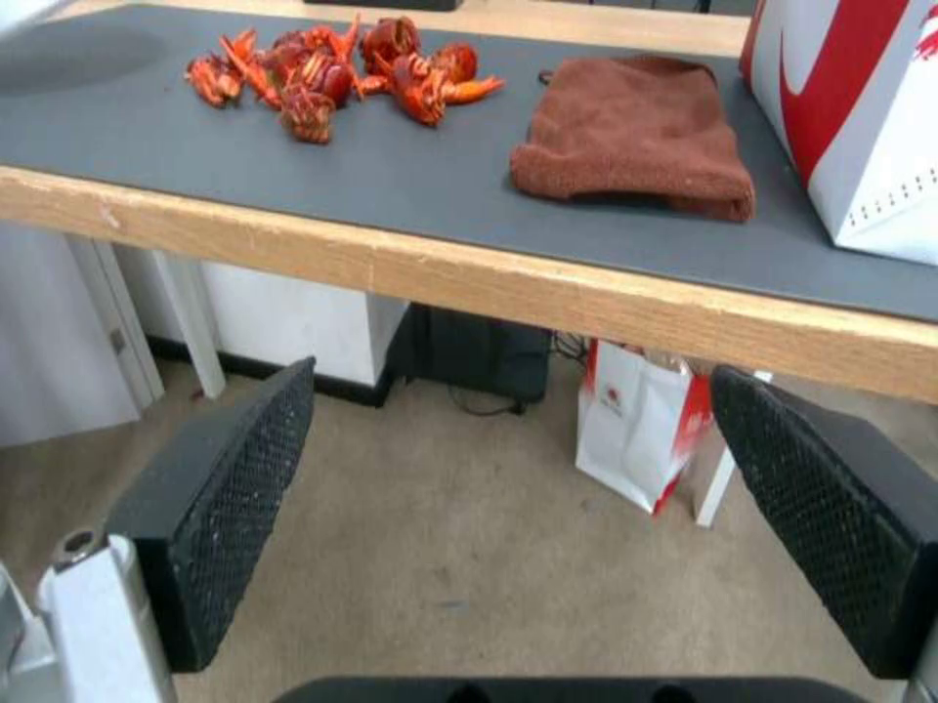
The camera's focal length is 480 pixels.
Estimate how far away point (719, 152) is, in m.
0.275
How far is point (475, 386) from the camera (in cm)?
129.5
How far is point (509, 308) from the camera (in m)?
0.233
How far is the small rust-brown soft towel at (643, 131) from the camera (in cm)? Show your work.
Actual size ≈ 12.7 cm
Edges: (532, 118), (735, 143)
Size in the image = √((735 − 532)² + (143 − 118)²) = 205 px
Distance = focal length × actual size ÷ size in the image = 480 × 12.7 ÷ 205 = 29.7 cm
